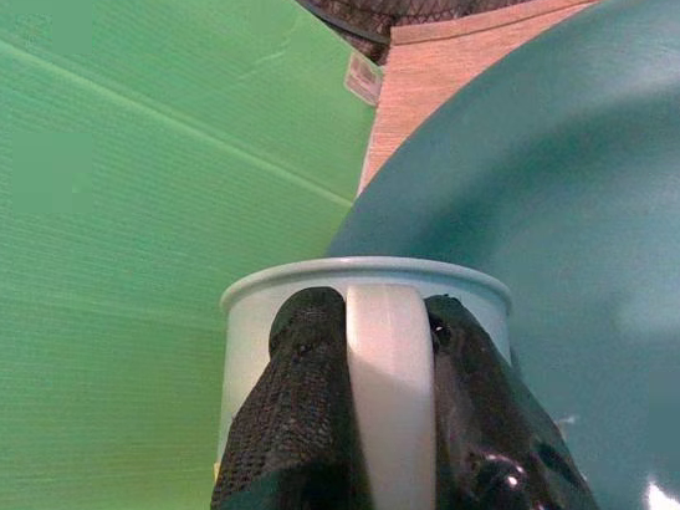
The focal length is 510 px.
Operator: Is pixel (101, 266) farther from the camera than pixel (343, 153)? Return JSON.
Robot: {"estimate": false}
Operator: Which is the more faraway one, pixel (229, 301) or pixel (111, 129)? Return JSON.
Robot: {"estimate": "pixel (111, 129)"}
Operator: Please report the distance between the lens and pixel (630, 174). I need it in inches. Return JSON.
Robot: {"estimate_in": 5.1}
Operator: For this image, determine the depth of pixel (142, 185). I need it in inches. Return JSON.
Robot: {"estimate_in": 8.7}
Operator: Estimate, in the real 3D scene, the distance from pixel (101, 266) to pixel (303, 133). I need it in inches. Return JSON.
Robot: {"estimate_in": 5.0}
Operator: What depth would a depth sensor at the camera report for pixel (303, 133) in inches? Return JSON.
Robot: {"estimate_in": 11.0}
